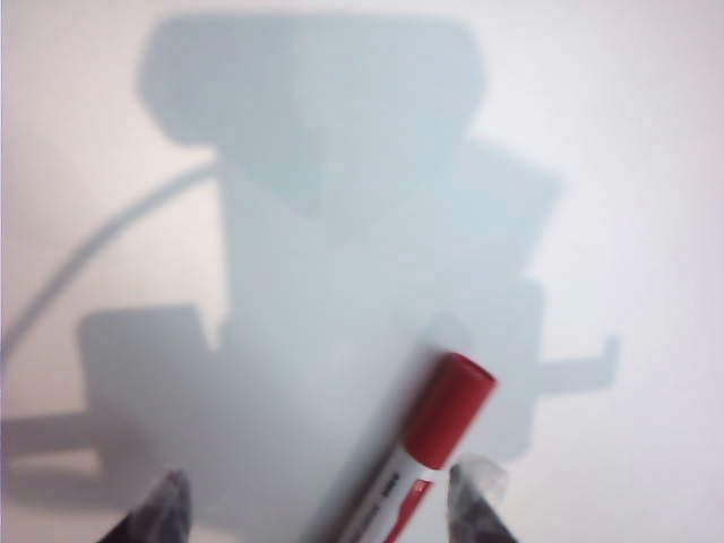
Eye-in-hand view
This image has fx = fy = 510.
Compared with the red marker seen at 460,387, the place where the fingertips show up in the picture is lower.
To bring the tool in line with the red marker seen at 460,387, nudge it right.
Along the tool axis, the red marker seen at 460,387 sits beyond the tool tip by 52 millimetres.
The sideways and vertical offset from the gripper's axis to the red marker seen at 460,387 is 36 millimetres right and 30 millimetres down.
